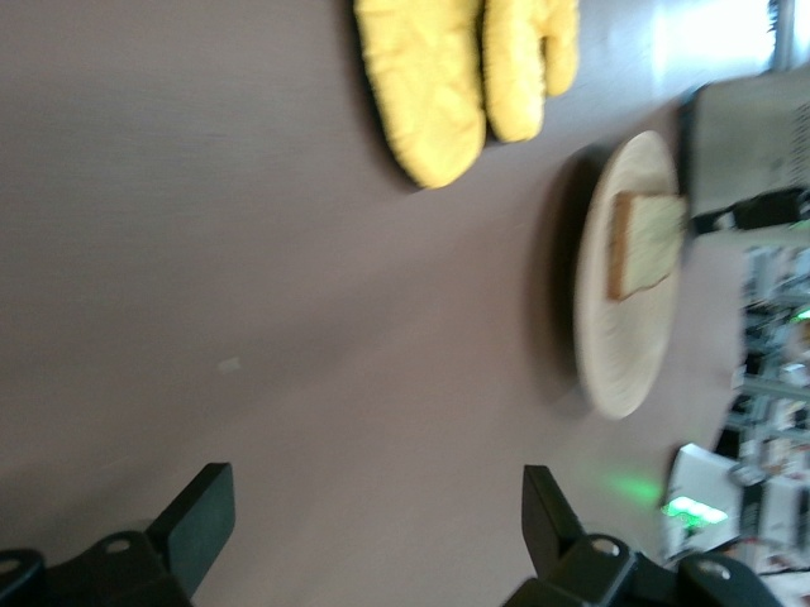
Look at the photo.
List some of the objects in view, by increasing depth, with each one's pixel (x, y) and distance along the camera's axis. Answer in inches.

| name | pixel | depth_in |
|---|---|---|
| yellow oven mitt | [422, 61] | 10.7 |
| yellow oven mitt | [530, 52] | 12.8 |
| bread slice | [648, 229] | 20.3 |
| beige plate | [622, 345] | 22.7 |
| white device with green light | [710, 497] | 34.4 |

